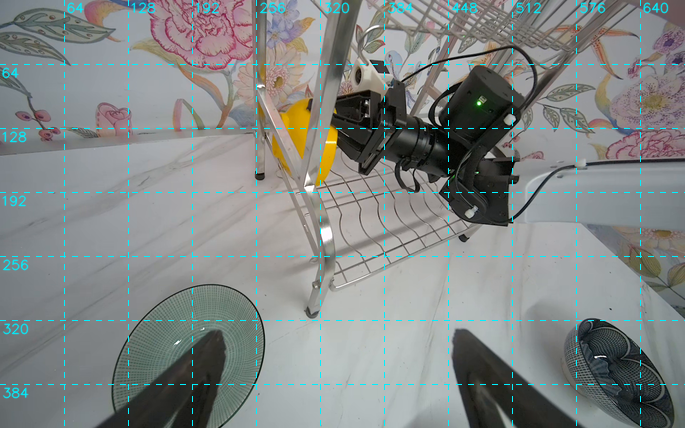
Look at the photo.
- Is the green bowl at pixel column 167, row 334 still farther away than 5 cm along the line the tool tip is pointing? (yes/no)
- Yes
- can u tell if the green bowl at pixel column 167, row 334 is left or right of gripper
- Left, that's it.
